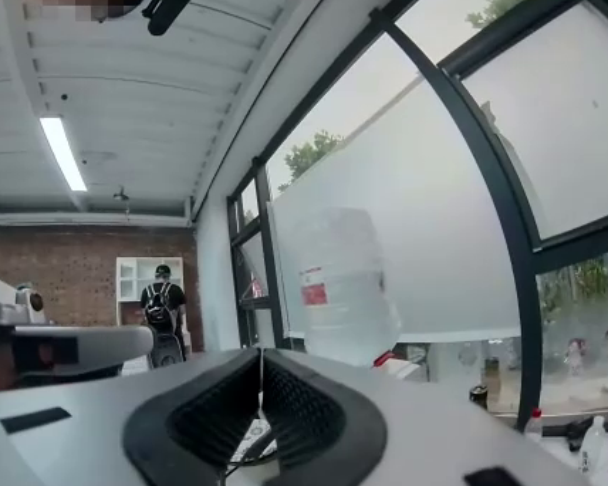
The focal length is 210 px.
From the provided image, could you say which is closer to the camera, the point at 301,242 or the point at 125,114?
the point at 301,242

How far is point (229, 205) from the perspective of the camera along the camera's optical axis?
9.497 feet

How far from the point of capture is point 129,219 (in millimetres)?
2646

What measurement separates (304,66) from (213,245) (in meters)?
2.235

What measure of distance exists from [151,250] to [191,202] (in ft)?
3.472

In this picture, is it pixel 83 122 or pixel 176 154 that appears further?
pixel 176 154

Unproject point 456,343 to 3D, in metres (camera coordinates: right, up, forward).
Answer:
(0.712, -0.444, 0.855)

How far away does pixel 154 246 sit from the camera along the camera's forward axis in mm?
3024

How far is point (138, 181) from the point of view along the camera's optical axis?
239.7cm

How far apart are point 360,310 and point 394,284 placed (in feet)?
2.076

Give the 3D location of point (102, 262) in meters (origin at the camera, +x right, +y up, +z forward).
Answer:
(-3.077, -0.286, 2.451)

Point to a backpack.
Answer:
(161,310)

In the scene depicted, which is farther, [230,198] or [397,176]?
[230,198]

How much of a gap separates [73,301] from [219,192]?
110.87 inches

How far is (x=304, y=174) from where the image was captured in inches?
65.45

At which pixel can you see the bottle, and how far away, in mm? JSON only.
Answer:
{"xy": [345, 294], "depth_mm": 544}

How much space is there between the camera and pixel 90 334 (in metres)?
0.086

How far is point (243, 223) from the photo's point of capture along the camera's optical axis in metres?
2.772

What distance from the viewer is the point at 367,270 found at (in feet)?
1.802
